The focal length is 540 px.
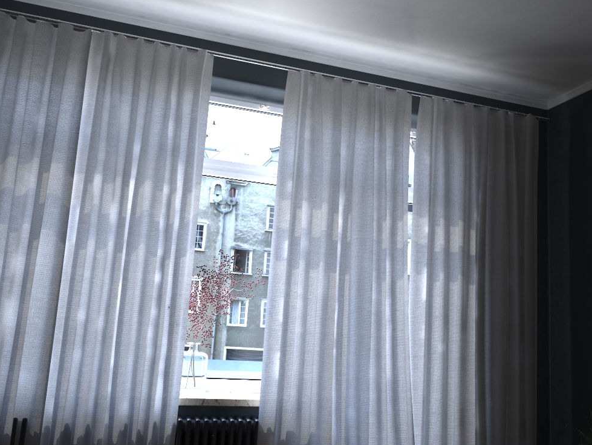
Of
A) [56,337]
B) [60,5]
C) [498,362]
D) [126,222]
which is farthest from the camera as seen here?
[498,362]

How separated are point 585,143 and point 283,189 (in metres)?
2.11

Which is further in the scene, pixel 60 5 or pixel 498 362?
pixel 498 362

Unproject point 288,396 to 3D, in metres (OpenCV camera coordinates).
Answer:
(-0.04, 0.95, 2.91)

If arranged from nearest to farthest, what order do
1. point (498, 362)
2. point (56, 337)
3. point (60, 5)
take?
point (56, 337), point (60, 5), point (498, 362)

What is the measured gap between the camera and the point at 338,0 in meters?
2.89

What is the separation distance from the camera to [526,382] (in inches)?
133

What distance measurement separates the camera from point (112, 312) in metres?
2.72

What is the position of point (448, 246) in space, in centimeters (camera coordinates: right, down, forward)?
(96, 15, 335)

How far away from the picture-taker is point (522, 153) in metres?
3.67

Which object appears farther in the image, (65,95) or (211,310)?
(211,310)

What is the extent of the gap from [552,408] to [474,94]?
2231mm

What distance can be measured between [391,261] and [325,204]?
52 cm

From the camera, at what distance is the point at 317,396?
2996mm

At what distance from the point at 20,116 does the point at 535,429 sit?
3546 millimetres

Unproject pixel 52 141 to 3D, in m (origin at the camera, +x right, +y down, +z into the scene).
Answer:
(-1.25, -0.42, 2.78)

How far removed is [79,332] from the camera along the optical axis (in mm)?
2705

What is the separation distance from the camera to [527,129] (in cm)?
365

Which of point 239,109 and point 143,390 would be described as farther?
point 239,109

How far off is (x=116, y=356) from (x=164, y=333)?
0.87ft

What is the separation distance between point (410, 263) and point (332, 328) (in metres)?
0.67

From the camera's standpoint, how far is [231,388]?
3.23 meters

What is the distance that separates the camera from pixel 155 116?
2.97 m
